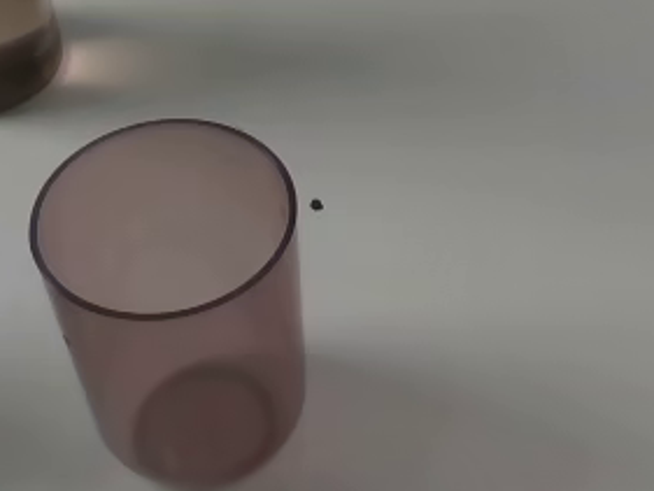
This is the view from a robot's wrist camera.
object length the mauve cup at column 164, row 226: 105mm
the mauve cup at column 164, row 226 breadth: 63mm
